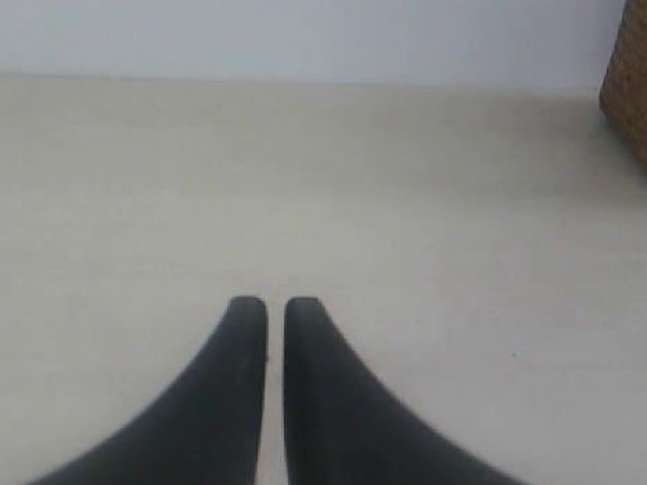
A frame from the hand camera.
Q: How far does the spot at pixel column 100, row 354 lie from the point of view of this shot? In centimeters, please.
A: 37.1 cm
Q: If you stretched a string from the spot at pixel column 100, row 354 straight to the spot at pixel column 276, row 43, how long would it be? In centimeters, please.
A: 39.3 cm
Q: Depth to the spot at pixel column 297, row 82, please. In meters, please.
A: 0.682 m
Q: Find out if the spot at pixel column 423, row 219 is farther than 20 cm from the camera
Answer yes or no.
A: yes
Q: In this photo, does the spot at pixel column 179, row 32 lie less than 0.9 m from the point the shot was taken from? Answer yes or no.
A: yes
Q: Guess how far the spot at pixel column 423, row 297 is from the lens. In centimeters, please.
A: 42.0 cm
